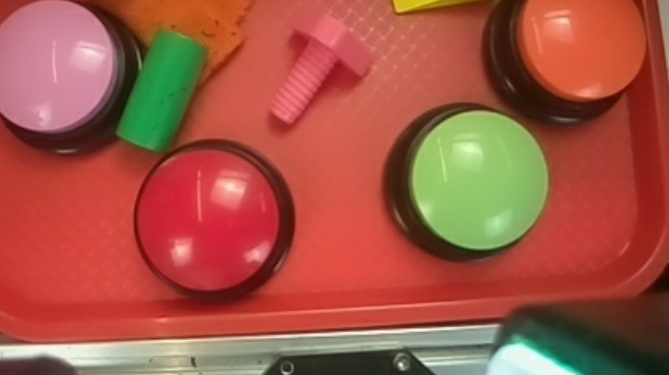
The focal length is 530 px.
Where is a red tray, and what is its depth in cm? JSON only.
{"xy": [295, 303], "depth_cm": 28.9}
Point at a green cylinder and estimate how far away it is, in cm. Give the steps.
Position in the image: (162, 88)
Endpoints: (139, 146), (186, 36)
Apparent span = √((186 - 139)² + (146 - 36)²) = 120 px
Real span ≈ 6.1 cm
Depth = focal length × real span / apparent span = 530 × 6.1 / 120 = 26.9 cm
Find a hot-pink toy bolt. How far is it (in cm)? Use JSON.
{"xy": [318, 63], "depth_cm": 27.6}
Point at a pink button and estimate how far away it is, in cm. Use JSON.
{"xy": [55, 66], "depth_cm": 26.7}
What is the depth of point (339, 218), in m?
0.295
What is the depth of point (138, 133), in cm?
27.0
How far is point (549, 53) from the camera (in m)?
0.271
